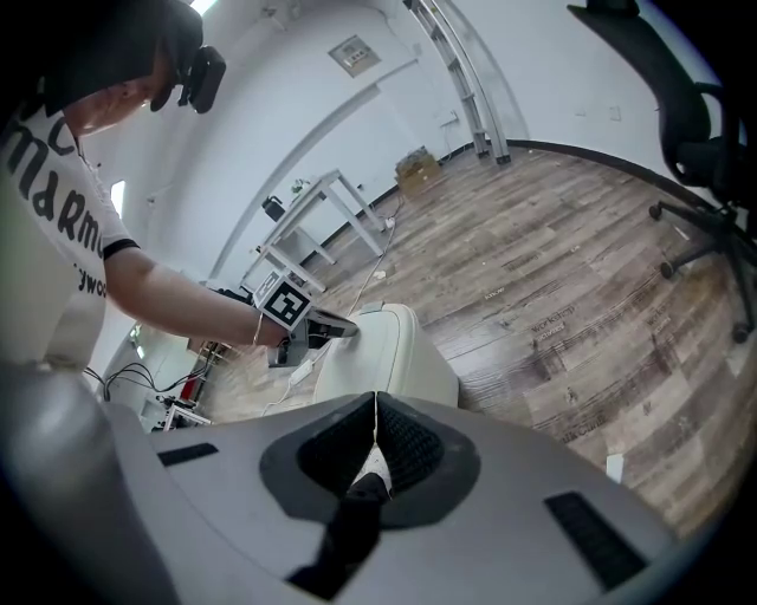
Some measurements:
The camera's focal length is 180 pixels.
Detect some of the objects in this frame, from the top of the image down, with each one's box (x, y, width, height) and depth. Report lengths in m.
- cardboard box: [396, 161, 45, 36]; 2.107 m
- white table: [240, 170, 144, 122]; 1.081 m
- black object: [263, 196, 22, 26]; 1.283 m
- white plastic bin: [312, 304, 147, 102]; 0.310 m
- white power strip: [289, 359, 24, 27]; 1.165 m

